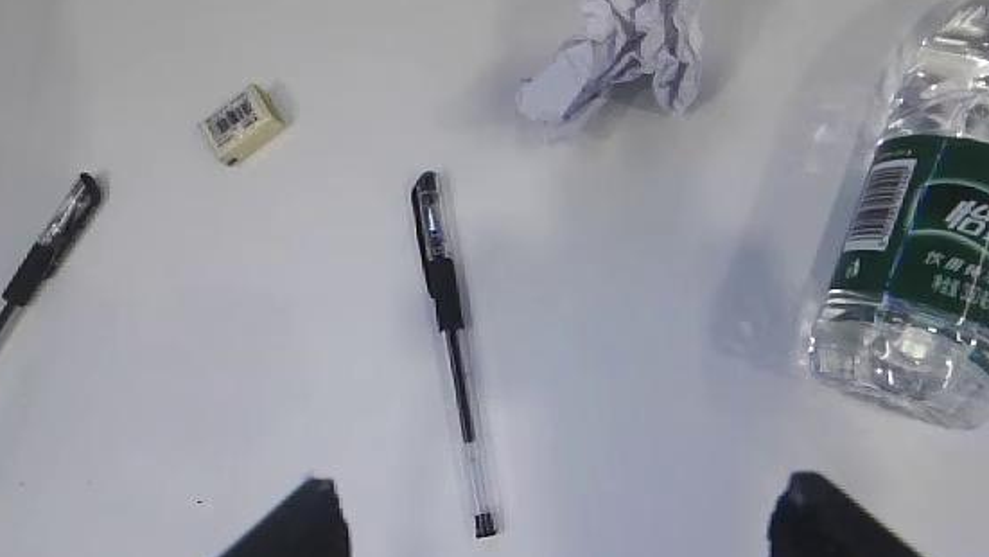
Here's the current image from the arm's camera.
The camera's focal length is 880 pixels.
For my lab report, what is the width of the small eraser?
23 mm
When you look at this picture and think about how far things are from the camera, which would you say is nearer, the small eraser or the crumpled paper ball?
the crumpled paper ball
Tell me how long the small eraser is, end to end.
33 mm
